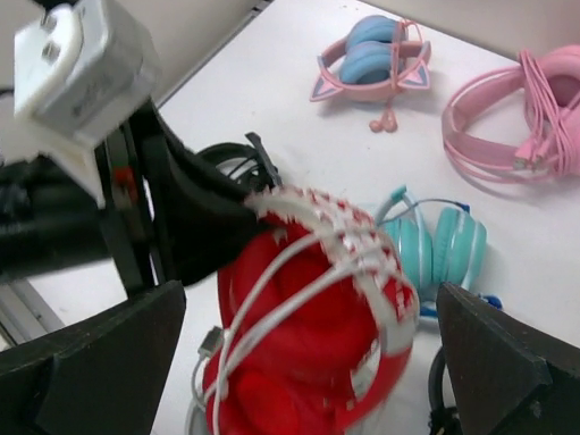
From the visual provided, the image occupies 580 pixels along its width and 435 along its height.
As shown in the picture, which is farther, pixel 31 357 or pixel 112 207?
pixel 112 207

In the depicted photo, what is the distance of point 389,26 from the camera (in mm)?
629

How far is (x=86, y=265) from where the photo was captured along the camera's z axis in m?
0.23

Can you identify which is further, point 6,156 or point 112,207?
point 6,156

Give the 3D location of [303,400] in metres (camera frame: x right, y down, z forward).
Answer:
(0.008, 0.106, 0.255)

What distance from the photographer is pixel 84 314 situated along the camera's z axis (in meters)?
0.63

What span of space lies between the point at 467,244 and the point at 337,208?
27.3 cm

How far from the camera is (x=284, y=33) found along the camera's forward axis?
2.594 ft

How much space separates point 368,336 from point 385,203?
1.025ft

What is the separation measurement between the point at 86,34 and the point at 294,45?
65.8 cm

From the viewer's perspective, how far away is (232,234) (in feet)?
0.87

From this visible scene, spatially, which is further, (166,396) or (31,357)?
(166,396)

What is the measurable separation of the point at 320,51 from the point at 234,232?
56.6 cm

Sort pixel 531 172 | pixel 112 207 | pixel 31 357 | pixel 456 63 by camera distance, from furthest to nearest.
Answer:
pixel 456 63 > pixel 531 172 > pixel 112 207 > pixel 31 357

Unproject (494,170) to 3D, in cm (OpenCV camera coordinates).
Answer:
(26.2, -6.0, 55.3)

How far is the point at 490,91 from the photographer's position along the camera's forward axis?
1.897ft

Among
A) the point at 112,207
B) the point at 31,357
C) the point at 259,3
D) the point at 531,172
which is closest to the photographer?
the point at 31,357

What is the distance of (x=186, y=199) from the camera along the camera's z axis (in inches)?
8.84

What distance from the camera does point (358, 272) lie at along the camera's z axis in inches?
8.38

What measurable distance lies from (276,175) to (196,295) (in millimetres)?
191

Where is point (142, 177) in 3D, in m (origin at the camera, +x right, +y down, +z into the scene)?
(-0.066, -0.018, 0.208)

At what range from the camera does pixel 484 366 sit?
101 millimetres

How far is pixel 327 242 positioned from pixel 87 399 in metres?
0.15
